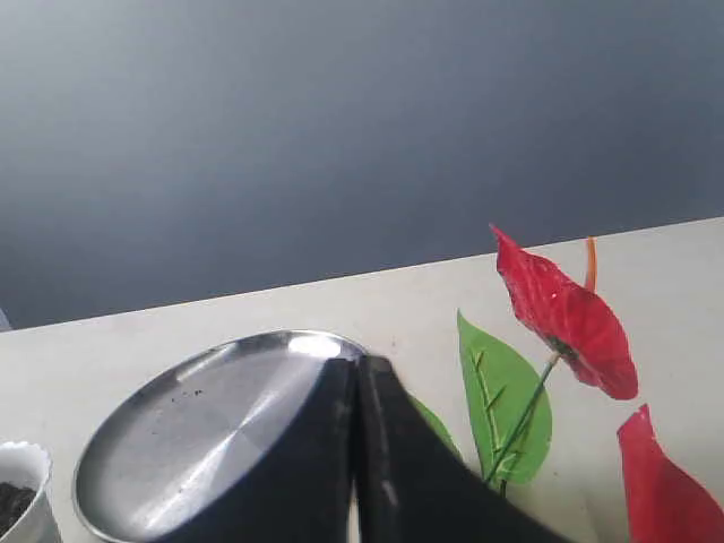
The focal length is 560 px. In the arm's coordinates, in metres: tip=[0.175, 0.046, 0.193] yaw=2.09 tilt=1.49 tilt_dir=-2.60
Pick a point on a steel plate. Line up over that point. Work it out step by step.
Steel plate: pixel (194, 430)
Where the gripper would land: below the picture
Offset right in the picture ≈ -0.190 m
Offset up in the picture ≈ 0.265 m
Picture right, in the arm's axes = (cos(yaw), sin(yaw)) = (cos(2.09), sin(2.09)) = (-0.496, 0.868)
Picture up, in the arm's axes = (-sin(yaw), cos(yaw)) = (-0.868, -0.496)
Move = offset right * picture right + offset up * picture up = -0.190 * (-0.496, 0.868) + 0.265 * (-0.868, -0.496) = (-0.136, -0.296) m
Goal = tip + move = (0.175, 0.046) + (-0.136, -0.296) = (0.039, -0.250) m
Length of the move = sqrt((-0.136)^2 + (-0.296)^2) = 0.326 m
Lined up already (within 0.02 m)? 0.326 >= 0.02, so no
